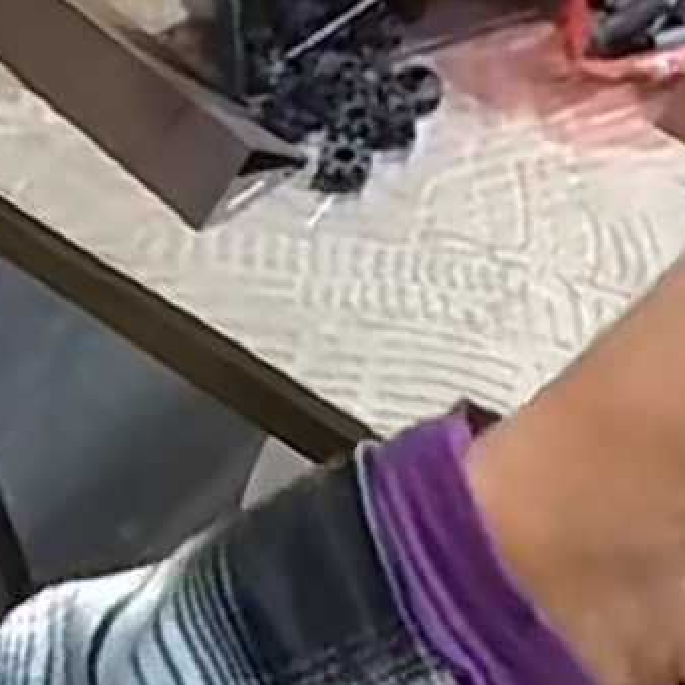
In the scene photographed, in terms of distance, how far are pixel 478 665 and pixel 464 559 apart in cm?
1.6

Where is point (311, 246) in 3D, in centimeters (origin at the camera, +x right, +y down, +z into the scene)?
(-1.1, -3.4, 52.7)

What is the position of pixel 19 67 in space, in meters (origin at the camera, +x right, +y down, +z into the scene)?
(-0.126, -0.107, 0.585)

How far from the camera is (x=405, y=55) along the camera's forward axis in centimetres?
57.9

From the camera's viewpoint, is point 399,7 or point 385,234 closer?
point 385,234

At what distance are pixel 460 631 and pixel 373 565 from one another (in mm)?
16

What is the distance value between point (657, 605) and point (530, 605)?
0.76 inches

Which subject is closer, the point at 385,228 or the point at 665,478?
the point at 665,478

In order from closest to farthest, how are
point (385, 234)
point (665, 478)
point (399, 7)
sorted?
point (665, 478) → point (385, 234) → point (399, 7)

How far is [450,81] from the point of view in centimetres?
57.5

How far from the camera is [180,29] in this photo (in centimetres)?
60.0

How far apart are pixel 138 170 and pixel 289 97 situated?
0.209ft

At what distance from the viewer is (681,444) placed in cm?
21.4

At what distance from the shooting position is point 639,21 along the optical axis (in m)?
0.568

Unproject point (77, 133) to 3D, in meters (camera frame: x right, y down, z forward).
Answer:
(-0.099, -0.078, 0.563)

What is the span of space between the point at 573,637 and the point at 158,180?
34.4 centimetres

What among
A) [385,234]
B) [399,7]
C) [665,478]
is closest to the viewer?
[665,478]

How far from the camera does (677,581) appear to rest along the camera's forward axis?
0.223m

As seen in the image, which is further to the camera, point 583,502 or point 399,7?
point 399,7

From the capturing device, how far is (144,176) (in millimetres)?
545

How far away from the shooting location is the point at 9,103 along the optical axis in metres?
0.571

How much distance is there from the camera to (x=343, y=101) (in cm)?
55.8

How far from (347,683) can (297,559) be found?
2.0 cm
